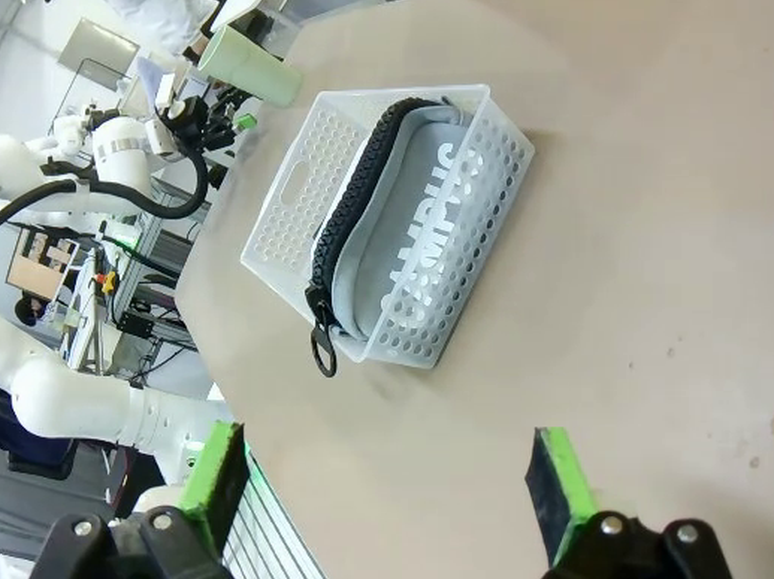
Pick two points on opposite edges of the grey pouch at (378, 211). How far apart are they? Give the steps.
Real size ≈ 21.5 cm
Edges: (313, 354), (430, 102)
Size in pixels = √((430 − 313)² + (354 − 102)²) = 278 px
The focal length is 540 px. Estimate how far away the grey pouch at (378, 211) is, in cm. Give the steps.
Distance from the camera = focal length × real size ÷ size in pixels = 540 × 21.5 ÷ 278 = 41.8 cm
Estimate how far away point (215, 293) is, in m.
0.830
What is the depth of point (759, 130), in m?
0.252
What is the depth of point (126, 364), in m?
2.552
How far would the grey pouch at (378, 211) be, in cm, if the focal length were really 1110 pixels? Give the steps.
Distance from the camera = focal length × real size ÷ size in pixels = 1110 × 21.5 ÷ 278 = 85.8 cm
